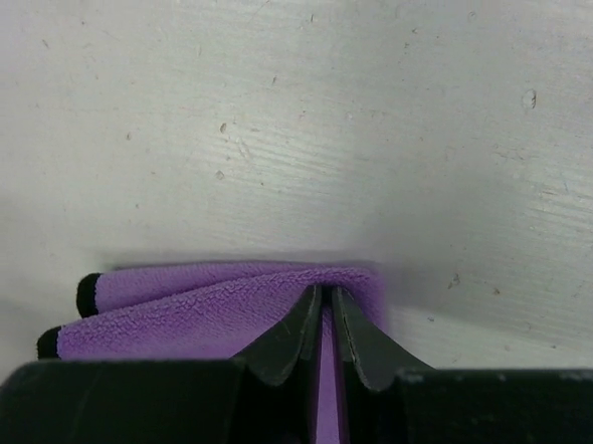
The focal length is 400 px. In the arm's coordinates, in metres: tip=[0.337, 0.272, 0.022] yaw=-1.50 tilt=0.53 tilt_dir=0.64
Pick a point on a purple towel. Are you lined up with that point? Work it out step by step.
Purple towel: pixel (195, 310)
Where the gripper would land: (330, 287)
Offset right in the image ≈ -0.058 m
Offset up in the image ≈ -0.017 m
Image right, in the arm's axes = (cos(yaw), sin(yaw)) = (cos(-1.50), sin(-1.50)) = (0.071, -0.997)
Image up, in the arm's axes = (-sin(yaw), cos(yaw)) = (0.997, 0.071)
Move = offset right × image right + offset up × image up = -0.058 × (0.071, -0.997) + (-0.017) × (0.997, 0.071) = (-0.021, 0.057) m
New position = tip + move = (0.337, 0.272) + (-0.021, 0.057) = (0.316, 0.329) m
Length of the move = √((-0.021)² + 0.057²) = 0.061 m
Lined up (within 0.02 m)? 0.061 ≥ 0.02, so no
